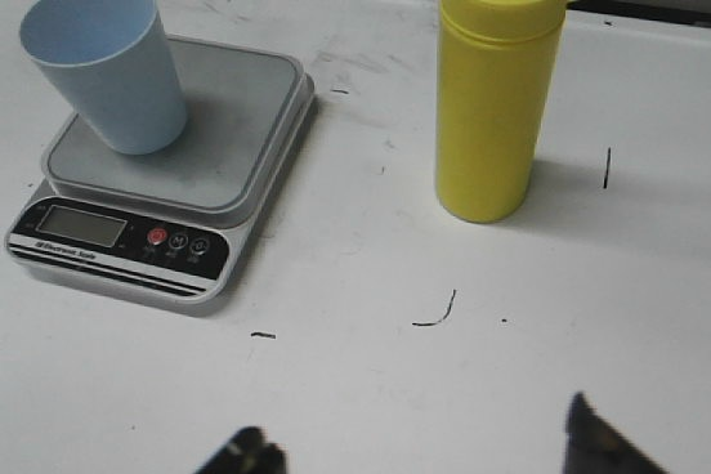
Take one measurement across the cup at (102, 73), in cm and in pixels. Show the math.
Real span: about 6.6 cm
Edge pixels: (56, 88), (172, 53)
Apparent span = sqrt((172 - 56)^2 + (88 - 53)^2) = 121 px
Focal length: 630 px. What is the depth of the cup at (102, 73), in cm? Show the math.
Distance from the camera = focal length * real span / apparent span = 630 * 6.6 / 121 = 34.4 cm
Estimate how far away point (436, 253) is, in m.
0.418
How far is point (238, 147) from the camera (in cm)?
41.7
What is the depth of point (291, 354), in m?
0.383
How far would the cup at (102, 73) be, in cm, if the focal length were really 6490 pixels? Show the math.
Distance from the camera = focal length * real span / apparent span = 6490 * 6.6 / 121 = 354.0 cm
